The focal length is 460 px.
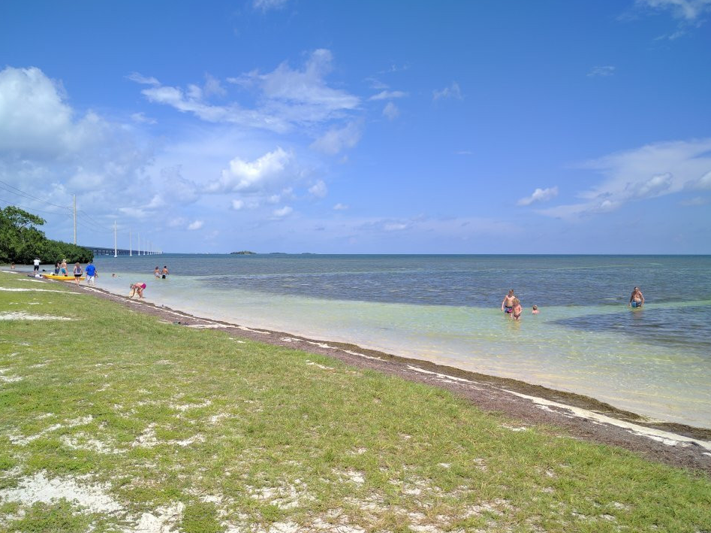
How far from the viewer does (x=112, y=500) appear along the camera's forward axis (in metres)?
4.80

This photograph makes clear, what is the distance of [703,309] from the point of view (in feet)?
102

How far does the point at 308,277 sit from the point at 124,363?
2311 inches

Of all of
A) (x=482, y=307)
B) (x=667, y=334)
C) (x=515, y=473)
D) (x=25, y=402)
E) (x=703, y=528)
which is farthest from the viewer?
(x=482, y=307)

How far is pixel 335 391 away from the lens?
8.92 meters

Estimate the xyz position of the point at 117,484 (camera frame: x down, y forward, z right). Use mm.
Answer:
(2446, 5097, -2672)

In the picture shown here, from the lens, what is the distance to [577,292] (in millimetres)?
44032

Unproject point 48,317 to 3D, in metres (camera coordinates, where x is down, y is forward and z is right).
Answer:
(1.78, 15.66, -10.66)

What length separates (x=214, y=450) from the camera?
597 centimetres

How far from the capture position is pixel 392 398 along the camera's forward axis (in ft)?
28.3

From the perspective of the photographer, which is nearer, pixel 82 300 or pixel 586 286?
pixel 82 300

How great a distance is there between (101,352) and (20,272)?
47.2m

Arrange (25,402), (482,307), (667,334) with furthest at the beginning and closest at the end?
1. (482,307)
2. (667,334)
3. (25,402)

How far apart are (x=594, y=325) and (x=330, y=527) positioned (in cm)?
2334

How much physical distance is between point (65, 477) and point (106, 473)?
42cm

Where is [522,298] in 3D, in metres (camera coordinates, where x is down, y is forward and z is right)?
(2.77, 39.08, 14.21)

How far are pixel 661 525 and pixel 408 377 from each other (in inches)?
272

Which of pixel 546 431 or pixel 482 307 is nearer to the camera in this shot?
pixel 546 431

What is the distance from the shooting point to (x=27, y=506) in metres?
4.59

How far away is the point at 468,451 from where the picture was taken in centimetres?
635

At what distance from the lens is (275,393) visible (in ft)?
28.0

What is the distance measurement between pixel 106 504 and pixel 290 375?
543 cm

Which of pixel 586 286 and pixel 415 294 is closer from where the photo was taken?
pixel 415 294
